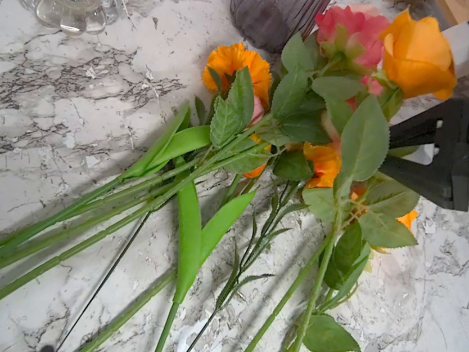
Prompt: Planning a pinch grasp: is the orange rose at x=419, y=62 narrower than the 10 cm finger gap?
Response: Yes

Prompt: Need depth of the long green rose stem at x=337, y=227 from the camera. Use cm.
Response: 32.8 cm

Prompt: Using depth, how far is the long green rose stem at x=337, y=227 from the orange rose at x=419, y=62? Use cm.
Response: 13.9 cm

